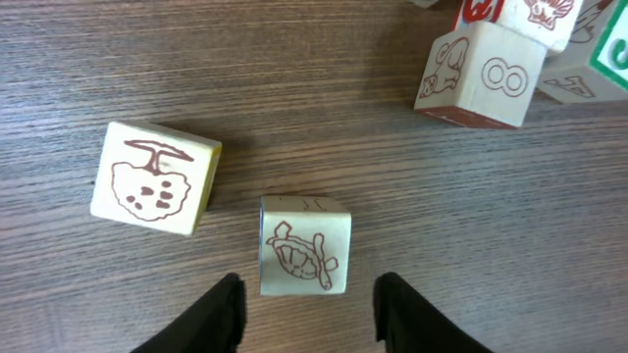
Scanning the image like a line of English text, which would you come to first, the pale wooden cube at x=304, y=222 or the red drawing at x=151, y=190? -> The red drawing.
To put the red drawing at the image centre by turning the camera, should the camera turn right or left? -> Left.
